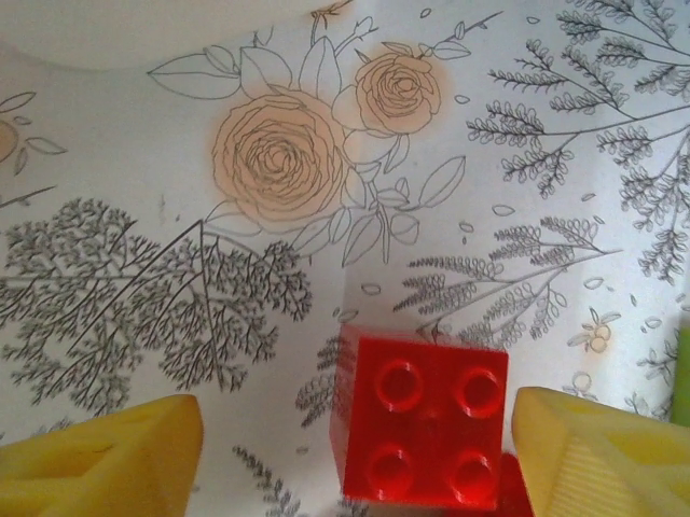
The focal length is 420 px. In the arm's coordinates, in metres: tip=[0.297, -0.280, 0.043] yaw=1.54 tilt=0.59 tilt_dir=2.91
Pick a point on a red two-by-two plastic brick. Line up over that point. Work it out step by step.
Red two-by-two plastic brick: at (421, 432)
Going straight down, the gripper lands at: (356, 412)
Gap right in the picture ≈ 0.012 m
Gap up in the picture ≈ -0.003 m
Picture right, in the arm's axes = (cos(yaw), sin(yaw)) = (cos(1.54), sin(1.54)) = (0.031, 1.000)
Picture up, in the arm's axes = (-sin(yaw), cos(yaw)) = (-1.000, 0.031)
Move = gap right · picture right + gap up · picture up = 0.012 · (0.031, 1.000) + (-0.003) · (-1.000, 0.031) = (0.003, 0.012) m
New position = tip + move = (0.297, -0.280) + (0.003, 0.012) = (0.300, -0.268) m
Distance to move = √(0.003² + 0.012²) = 0.012 m
Lined up before the move (within 0.02 m)? 0.012 < 0.02, so yes
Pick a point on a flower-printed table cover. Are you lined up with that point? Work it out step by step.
Flower-printed table cover: at (271, 162)
Going straight down, the gripper lands at: (356, 412)
Gap right in the picture ≈ -0.021 m
Gap up in the picture ≈ 0.066 m
Picture right, in the arm's axes = (cos(yaw), sin(yaw)) = (cos(1.54), sin(1.54)) = (0.031, 1.000)
Picture up, in the arm's axes = (-sin(yaw), cos(yaw)) = (-1.000, 0.031)
Move = gap right · picture right + gap up · picture up = -0.021 · (0.031, 1.000) + 0.066 · (-1.000, 0.031) = (-0.067, -0.019) m
New position = tip + move = (0.297, -0.280) + (-0.067, -0.019) = (0.230, -0.299) m
Distance to move = √((-0.067)² + (-0.019)²) = 0.070 m
Lined up (within 0.02 m)? 0.070 ≥ 0.02, so no
